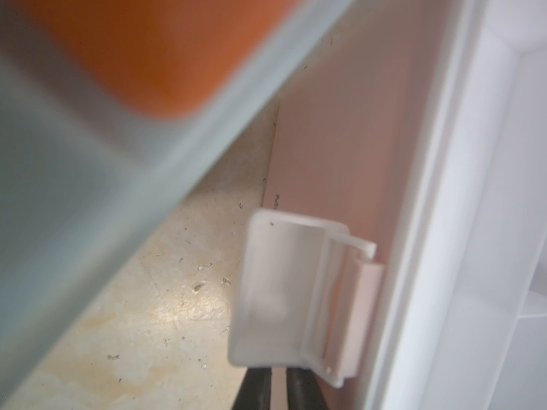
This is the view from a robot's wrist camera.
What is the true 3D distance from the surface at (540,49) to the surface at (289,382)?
Estimated: 11.7 cm.

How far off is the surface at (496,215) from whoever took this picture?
The camera is 7.4 cm from the surface at (496,215).

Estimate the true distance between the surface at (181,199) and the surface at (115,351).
The distance is about 10.9 cm.

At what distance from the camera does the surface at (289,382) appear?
It's roughly 6.9 cm from the lens.

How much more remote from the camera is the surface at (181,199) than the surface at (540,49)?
I'd say 8.5 cm.

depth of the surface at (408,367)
6.6 cm or so.

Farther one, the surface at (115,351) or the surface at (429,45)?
Probably the surface at (115,351).

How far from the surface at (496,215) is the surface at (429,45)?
They're about 5.3 cm apart.

